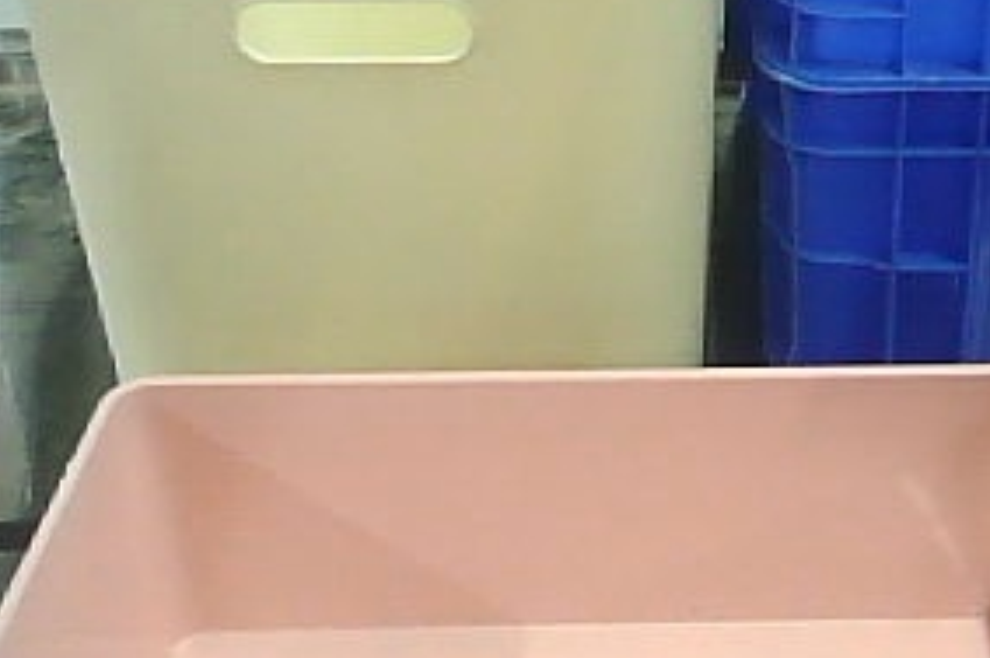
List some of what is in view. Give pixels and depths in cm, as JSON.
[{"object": "cream plastic bin", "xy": [379, 22], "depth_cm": 94.8}]
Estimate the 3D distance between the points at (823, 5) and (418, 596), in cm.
24.7
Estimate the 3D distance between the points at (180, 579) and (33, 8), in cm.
20.0
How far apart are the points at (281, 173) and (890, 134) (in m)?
0.214
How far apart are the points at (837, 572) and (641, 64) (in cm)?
18.6
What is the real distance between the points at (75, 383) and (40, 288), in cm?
8.6
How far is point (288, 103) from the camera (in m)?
0.582
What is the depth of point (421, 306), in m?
0.624
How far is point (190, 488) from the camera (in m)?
0.572
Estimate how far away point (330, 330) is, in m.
0.628
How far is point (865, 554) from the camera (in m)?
0.586
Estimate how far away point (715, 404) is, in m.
0.562
